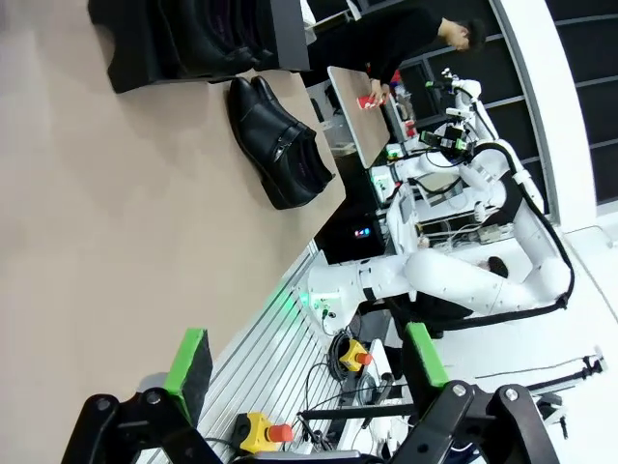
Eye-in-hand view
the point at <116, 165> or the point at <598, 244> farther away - the point at <598, 244>
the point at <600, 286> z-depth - 265 centimeters
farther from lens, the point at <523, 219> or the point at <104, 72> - the point at <523, 219>
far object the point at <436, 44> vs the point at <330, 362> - the point at <436, 44>
